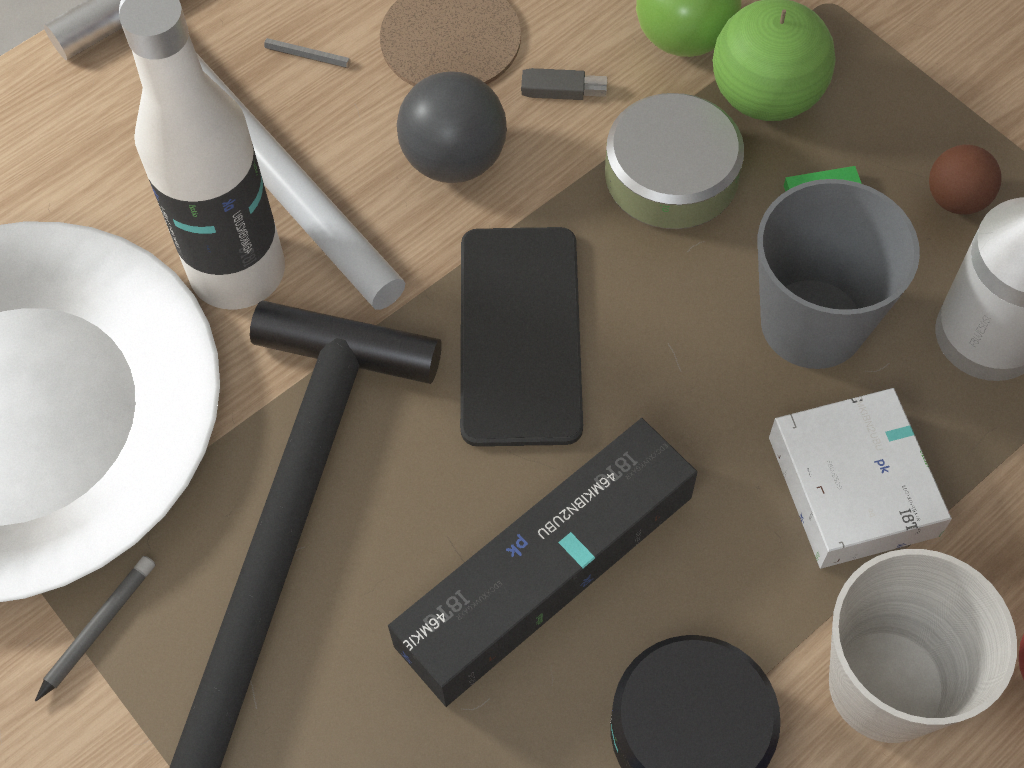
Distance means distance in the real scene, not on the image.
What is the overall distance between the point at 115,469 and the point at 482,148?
289mm

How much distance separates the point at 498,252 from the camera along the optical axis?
910 mm

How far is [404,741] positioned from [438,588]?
0.271 ft

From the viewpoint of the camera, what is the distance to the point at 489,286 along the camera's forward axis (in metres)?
0.899

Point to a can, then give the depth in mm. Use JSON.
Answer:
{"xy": [673, 160], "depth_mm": 908}

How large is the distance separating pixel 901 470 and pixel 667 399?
14.0 centimetres

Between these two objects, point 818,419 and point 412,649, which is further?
point 818,419

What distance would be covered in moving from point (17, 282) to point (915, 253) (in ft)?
1.742

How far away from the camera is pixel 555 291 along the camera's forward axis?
0.897 meters

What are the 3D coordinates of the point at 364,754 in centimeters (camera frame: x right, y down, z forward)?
(-7.7, 19.4, 77.7)

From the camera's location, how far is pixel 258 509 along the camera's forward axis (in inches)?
33.16

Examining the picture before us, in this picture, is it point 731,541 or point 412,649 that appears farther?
point 731,541

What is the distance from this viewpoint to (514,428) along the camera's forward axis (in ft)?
2.803

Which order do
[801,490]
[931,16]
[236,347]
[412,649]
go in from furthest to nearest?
[931,16]
[236,347]
[801,490]
[412,649]

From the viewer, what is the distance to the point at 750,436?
859 mm

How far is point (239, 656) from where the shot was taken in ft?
2.551

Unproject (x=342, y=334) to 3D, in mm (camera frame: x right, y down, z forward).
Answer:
(-99, -29, 864)

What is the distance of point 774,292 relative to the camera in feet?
2.677

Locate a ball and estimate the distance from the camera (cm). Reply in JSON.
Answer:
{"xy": [451, 127], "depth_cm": 89.1}
